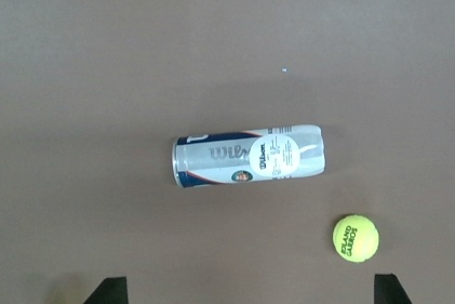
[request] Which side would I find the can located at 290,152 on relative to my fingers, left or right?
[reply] Right
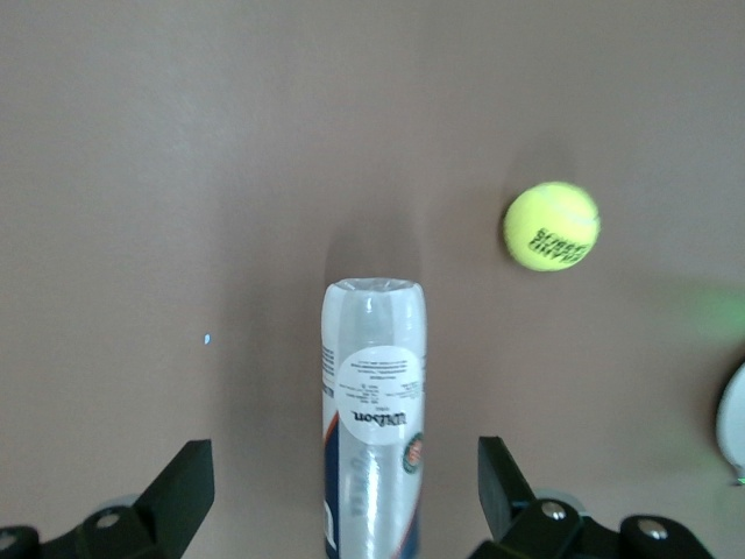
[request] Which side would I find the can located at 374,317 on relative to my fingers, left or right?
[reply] Right
